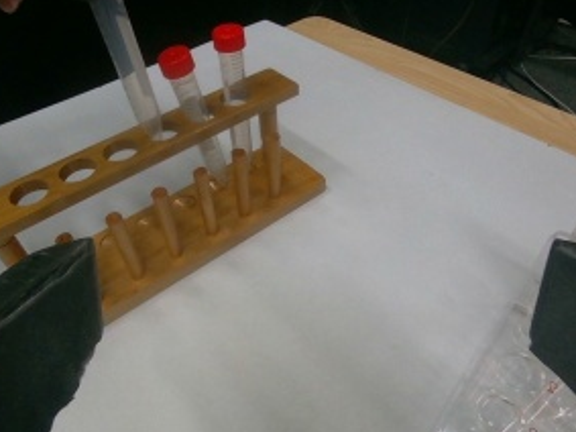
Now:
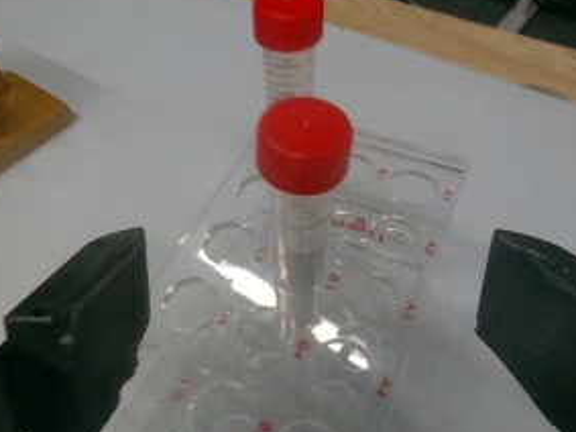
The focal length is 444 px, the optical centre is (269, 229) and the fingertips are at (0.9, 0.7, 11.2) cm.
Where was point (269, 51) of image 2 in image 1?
out of view
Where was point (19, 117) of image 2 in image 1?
[289, 182]
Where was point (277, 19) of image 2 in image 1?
out of view
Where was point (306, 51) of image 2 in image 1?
out of view
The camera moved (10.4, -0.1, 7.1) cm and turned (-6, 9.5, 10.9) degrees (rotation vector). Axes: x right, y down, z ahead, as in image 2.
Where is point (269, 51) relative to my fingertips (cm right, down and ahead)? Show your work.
Match in image 1: out of view, so can't triangulate
Depth ≈ 13.2 cm
Right of the camera = (x − centre x) × depth ÷ focal length = (269 − 269) × 13.2 ÷ 444 = 0.0 cm
Down from the camera = (y − centre y) × depth ÷ focal length = (51 − 229) × 13.2 ÷ 444 = -5.3 cm
Offset = (right, down, depth) − fingertips = (0.0, -5.3, 13.2) − (0.9, 0.7, 11.2) = (-0.9, -6.0, 2.0) cm
Would the fingertips close on that exact spot? no
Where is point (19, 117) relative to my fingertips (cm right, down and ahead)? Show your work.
Match in image 1: (289, 182)
Lens distortion: small
Corrected for the turn = (289, 182) rotated by (6, -9.5, -10.9) degrees = (201, 138)
Parallax in x = 201 − 19 = 182 px
Pixels from centre = 201 − 269 = -68 px
Depth = (focal length × move right − pixels from centre × move ahead) ÷ parallax = (444 × 10.4 − (-68) × 7.1) ÷ 182 = (4617.6 − (-482.8)) ÷ 182 = 5100.4 ÷ 182 = 28.0 cm
Right of the camera ≈ -15.9 cm
Down from the camera ≈ -7.2 cm
Offset = (right, down, depth) − fingertips = (-15.9, -7.2, 28.0) − (0.9, 0.7, 11.2) = (-16.8, -7.9, 16.8) cm
Would the fingertips close on that exact spot? no
